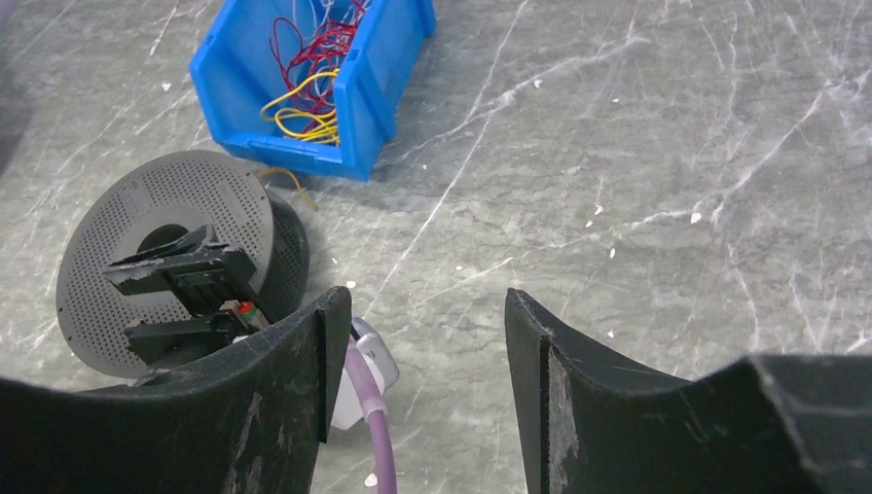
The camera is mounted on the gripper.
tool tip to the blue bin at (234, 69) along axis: 30.6 cm
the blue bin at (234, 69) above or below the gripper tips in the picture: above
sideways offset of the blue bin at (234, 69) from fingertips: 18.9 cm left
